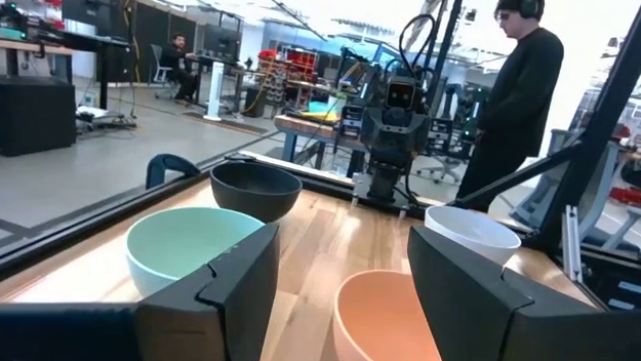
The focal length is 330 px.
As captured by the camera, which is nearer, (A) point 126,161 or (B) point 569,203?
(B) point 569,203

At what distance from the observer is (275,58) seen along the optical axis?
15.960 feet

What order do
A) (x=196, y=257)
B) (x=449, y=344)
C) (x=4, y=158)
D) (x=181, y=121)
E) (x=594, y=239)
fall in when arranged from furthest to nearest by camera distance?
(x=181, y=121), (x=4, y=158), (x=594, y=239), (x=196, y=257), (x=449, y=344)

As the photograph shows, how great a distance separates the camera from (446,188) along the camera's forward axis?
3.65m

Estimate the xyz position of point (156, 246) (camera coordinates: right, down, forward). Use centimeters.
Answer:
(-17.5, 7.1, 35.2)

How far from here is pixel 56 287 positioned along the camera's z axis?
1.093 ft

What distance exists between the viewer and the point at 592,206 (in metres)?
1.82

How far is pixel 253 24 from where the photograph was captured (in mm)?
4986

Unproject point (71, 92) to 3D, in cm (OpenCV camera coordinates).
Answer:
(-229.1, -80.6, 302.4)

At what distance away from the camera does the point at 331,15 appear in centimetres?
459.5

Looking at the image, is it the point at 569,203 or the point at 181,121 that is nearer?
the point at 569,203

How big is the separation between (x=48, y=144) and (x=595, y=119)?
3759 mm

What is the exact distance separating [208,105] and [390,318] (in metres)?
5.11

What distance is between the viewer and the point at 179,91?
532.1 cm

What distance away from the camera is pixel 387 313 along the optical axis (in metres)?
0.34

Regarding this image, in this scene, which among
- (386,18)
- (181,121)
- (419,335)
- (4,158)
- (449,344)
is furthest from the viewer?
(181,121)

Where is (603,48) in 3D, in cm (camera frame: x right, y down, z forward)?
(295.8, -137.8, 345.0)

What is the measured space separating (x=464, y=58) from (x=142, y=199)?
4535mm

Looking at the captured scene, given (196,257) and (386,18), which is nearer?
(196,257)

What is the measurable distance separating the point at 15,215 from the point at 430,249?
2.60 m

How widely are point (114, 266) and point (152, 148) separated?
3.64m

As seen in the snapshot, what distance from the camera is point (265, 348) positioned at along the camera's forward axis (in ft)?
1.04

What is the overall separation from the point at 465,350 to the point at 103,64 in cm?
453.6
